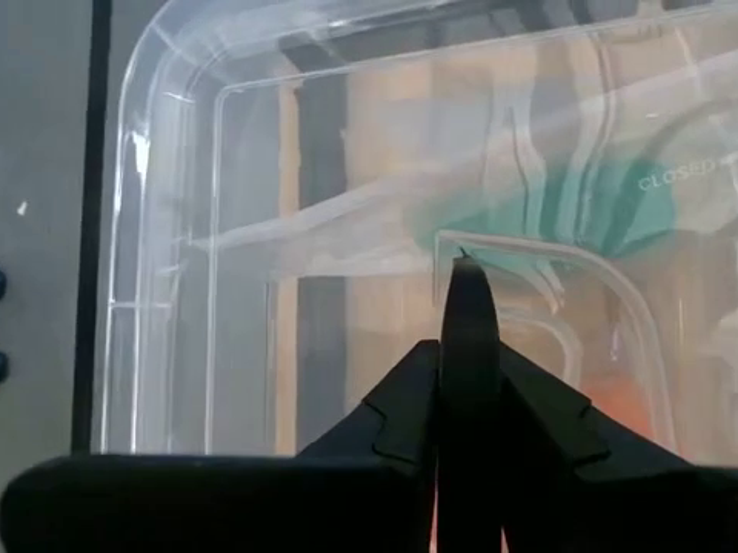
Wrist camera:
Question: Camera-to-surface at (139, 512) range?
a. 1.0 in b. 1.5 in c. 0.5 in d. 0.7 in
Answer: b.

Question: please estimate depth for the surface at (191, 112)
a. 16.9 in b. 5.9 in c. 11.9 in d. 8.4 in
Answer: c.

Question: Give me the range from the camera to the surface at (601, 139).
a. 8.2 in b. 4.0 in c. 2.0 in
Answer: a.

